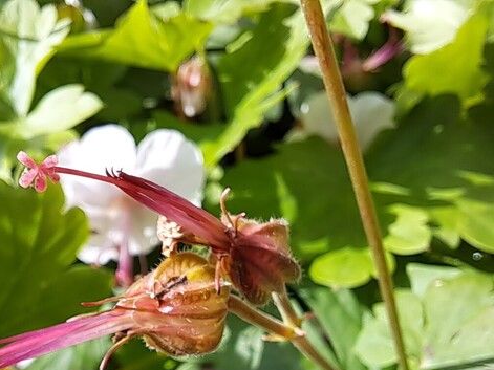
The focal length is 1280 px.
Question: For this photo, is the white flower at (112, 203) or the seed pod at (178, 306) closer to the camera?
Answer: The seed pod, it seems.

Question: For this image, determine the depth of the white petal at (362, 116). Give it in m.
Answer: It's about 0.170 m away.

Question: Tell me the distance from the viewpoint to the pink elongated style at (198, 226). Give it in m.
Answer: 0.119 m from the camera.

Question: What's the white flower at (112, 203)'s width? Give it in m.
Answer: Looks like 0.019 m.

